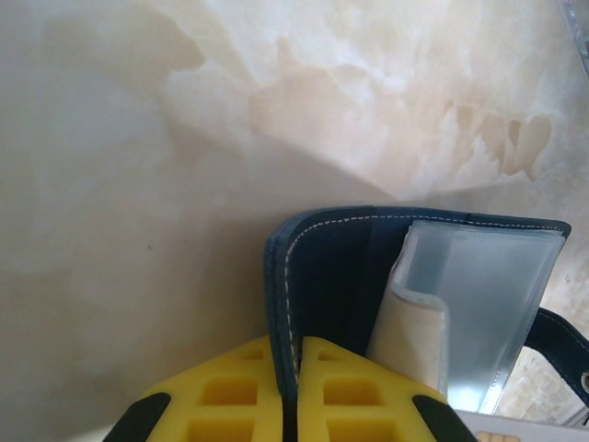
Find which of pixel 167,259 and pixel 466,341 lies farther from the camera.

Pixel 466,341

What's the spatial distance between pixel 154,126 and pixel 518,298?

5.2 inches

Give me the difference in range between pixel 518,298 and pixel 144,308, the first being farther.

2.0 inches

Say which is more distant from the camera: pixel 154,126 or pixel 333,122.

Pixel 333,122

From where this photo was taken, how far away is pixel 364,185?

4.0 inches

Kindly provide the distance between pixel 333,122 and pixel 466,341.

3.6 inches

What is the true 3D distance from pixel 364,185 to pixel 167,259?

2.2 inches

